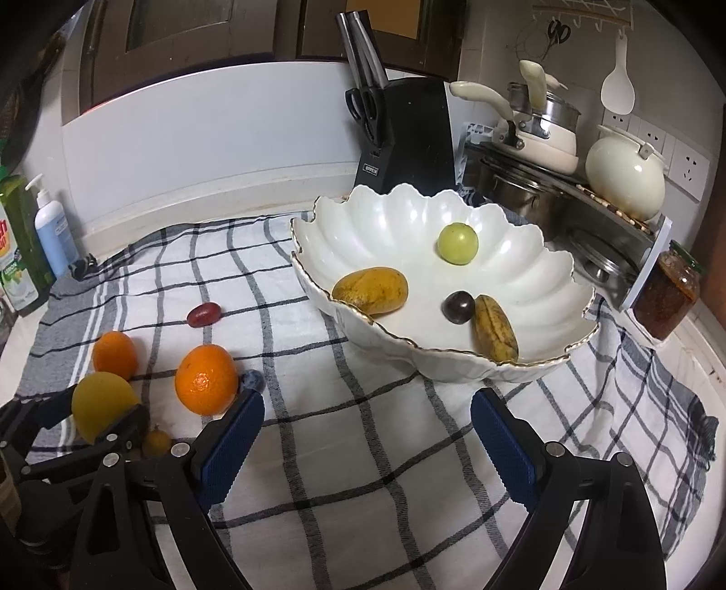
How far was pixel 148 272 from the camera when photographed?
276 millimetres

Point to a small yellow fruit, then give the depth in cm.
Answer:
(156, 442), 12.7 cm

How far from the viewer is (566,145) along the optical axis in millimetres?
324

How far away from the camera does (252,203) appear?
1.344ft

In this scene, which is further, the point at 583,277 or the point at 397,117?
the point at 583,277

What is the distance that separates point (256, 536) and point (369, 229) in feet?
1.034

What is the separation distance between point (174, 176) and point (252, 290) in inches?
10.86

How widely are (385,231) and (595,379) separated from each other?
296 mm

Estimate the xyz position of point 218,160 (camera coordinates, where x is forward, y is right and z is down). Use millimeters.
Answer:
(347, -234, -238)

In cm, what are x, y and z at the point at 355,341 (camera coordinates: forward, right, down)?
(18.3, -0.7, 1.9)

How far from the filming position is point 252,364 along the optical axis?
20.0 centimetres

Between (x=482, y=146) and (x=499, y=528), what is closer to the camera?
(x=499, y=528)

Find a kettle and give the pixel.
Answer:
[624,174]

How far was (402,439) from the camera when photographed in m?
0.168

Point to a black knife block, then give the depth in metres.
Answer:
[403,131], 0.329 metres

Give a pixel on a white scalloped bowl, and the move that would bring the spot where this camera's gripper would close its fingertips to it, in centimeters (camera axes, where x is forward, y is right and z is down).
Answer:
(522, 258), offset (16.8, 18.6, -10.1)

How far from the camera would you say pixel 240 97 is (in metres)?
0.294

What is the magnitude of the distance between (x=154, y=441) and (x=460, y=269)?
0.335 m

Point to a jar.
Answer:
(664, 294)

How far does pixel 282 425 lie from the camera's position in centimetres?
16.8

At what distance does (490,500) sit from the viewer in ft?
0.443

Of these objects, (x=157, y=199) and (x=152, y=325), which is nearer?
(x=152, y=325)

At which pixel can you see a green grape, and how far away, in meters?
(458, 243), 0.296 meters
